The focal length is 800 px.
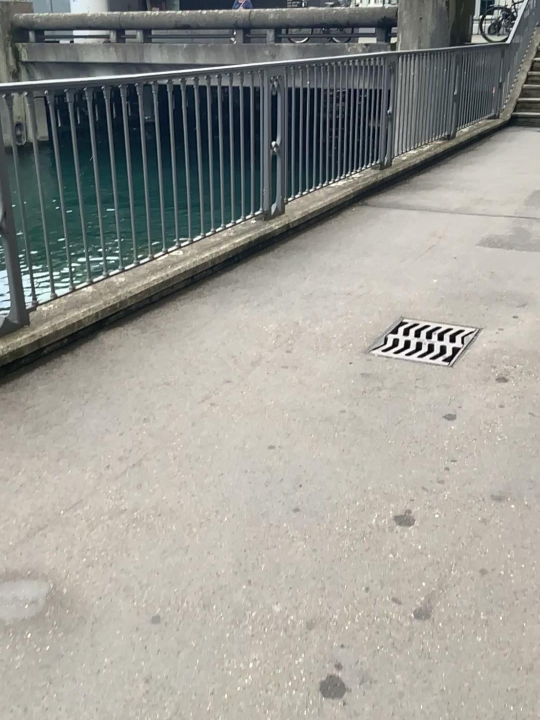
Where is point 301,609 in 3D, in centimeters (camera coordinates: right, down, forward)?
(8, 61, 198)

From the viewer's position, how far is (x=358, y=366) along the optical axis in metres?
3.45

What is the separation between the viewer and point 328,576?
2101mm

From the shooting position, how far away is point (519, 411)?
3.02 metres

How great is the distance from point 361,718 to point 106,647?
601 millimetres

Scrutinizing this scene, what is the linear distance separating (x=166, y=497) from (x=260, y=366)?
109cm

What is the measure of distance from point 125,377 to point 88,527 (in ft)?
3.63

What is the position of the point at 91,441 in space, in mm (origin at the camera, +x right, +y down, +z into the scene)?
(-625, 284, 2807)

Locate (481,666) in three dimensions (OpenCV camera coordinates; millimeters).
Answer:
(470, 679, 1801)

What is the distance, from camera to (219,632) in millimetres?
1910

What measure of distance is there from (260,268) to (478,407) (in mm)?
2120

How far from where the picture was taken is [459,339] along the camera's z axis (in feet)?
12.3

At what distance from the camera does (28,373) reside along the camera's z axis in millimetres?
3381

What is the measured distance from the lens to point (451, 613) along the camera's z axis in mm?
1964

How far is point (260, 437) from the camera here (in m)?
2.83

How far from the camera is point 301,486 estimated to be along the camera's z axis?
252 centimetres

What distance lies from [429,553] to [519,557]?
0.78 ft
